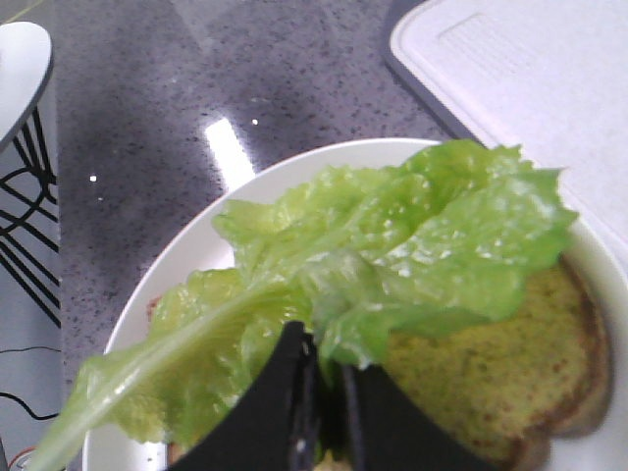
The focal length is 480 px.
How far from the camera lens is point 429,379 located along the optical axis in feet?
0.445

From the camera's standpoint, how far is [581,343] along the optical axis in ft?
0.431

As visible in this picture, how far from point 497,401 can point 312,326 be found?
0.207 ft

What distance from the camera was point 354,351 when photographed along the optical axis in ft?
0.306

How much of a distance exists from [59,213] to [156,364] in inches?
7.94

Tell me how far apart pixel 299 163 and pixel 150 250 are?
0.096 m

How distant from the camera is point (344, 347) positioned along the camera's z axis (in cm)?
9.5

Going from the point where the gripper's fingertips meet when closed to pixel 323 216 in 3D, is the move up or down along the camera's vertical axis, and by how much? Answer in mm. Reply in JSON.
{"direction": "up", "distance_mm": 34}

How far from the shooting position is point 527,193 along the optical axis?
4.37 inches

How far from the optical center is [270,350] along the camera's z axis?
11.3 centimetres

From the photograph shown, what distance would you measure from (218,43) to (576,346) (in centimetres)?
29.5

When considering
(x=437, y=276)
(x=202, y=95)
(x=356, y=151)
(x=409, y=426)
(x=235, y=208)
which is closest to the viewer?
(x=409, y=426)

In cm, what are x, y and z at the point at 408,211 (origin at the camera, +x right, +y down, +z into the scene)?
(2.4, -0.3, 11.9)

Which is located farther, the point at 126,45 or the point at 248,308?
the point at 126,45

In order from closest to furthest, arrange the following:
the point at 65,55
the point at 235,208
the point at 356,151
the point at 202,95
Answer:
the point at 235,208 < the point at 356,151 < the point at 202,95 < the point at 65,55

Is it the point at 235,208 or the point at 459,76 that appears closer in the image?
the point at 235,208

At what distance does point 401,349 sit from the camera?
0.435 feet

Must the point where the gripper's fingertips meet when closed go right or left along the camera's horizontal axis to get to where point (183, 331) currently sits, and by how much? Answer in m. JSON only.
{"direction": "left", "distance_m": 0.036}

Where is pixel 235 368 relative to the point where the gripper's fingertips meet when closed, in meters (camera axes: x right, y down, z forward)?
(-0.023, 0.006, 0.011)

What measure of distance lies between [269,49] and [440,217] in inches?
9.15

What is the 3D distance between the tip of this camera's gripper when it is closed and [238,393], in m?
0.023

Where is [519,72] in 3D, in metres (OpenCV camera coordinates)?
(0.094, -0.068, 0.218)

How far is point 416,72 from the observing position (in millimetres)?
243

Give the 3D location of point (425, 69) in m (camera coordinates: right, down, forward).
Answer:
(0.057, -0.077, 0.241)

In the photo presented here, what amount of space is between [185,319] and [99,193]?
0.188 m

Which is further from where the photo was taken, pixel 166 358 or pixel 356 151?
pixel 356 151

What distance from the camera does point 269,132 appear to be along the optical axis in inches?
10.53
